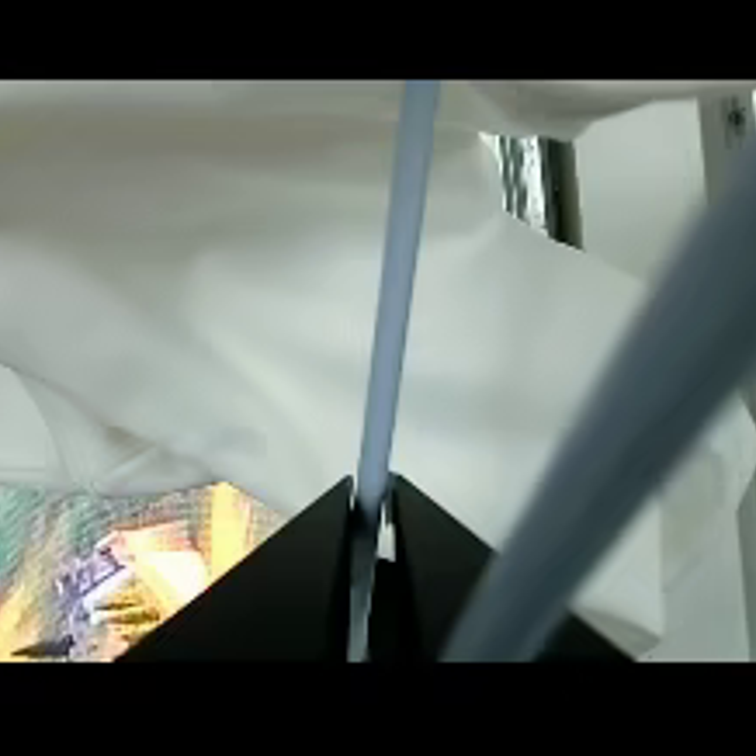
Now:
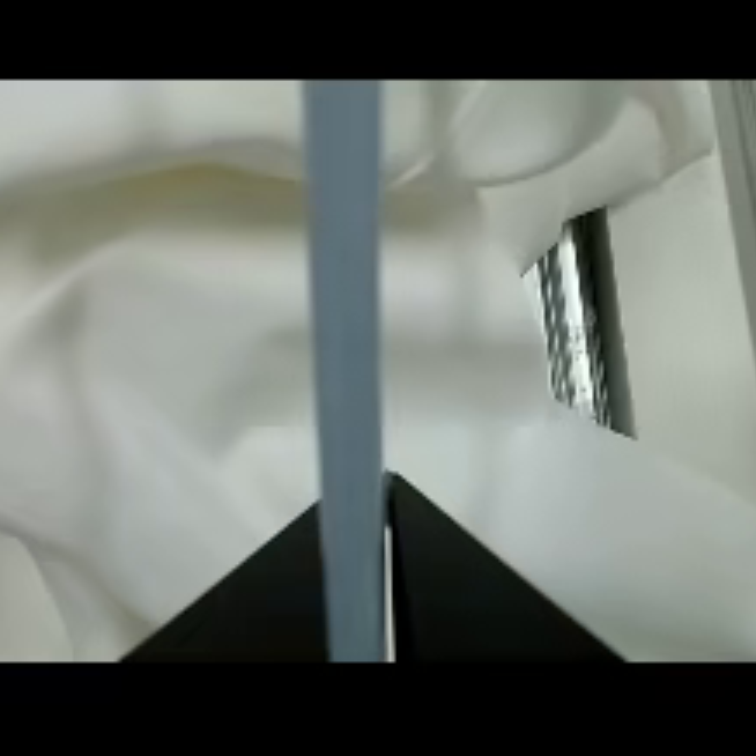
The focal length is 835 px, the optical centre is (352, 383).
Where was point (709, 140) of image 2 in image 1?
out of view
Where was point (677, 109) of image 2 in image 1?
out of view
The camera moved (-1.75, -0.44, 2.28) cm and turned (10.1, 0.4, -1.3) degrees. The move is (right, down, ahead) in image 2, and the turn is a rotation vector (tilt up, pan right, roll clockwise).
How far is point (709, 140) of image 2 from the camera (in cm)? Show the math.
In image 1: out of view, so can't triangulate
Depth ≈ 36.4 cm
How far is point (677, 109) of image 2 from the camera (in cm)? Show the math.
In image 1: out of view, so can't triangulate
Depth ≈ 35.8 cm
